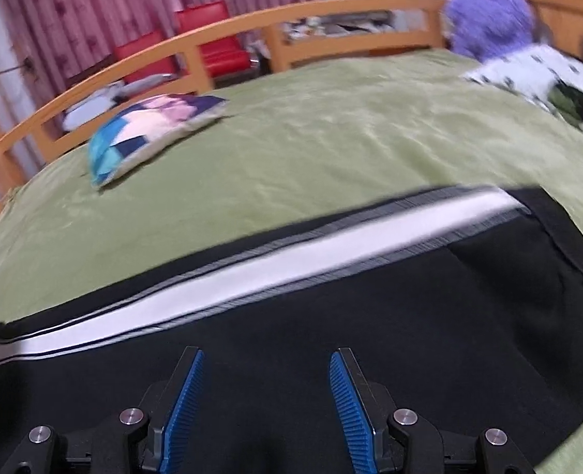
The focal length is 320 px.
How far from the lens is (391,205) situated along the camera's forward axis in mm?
260

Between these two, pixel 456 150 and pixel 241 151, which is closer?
pixel 456 150

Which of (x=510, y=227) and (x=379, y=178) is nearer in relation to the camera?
(x=510, y=227)

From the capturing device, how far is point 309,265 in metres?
0.253

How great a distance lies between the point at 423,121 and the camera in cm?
50.8

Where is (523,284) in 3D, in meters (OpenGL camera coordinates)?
(0.154, -0.026, -0.168)

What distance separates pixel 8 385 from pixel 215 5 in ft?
7.542

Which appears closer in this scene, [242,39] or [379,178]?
[379,178]

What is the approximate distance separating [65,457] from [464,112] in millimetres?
693

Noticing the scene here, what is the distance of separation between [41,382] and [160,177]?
41.7 cm

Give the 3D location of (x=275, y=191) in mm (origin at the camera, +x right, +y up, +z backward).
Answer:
(-20, 60, -416)

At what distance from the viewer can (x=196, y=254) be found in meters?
0.287

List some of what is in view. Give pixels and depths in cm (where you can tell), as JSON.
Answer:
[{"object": "wooden bed rail", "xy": [196, 69], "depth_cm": 93.4}, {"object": "purple plush toy", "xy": [489, 15]}, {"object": "green bedspread", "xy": [339, 139], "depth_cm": 50.4}, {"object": "patterned cushion", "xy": [153, 124], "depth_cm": 63.5}]

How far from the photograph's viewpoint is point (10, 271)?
455 mm

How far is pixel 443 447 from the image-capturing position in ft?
0.197

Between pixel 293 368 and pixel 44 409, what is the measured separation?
0.246 m

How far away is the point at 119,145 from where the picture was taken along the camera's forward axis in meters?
0.597

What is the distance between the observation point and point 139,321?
259 mm
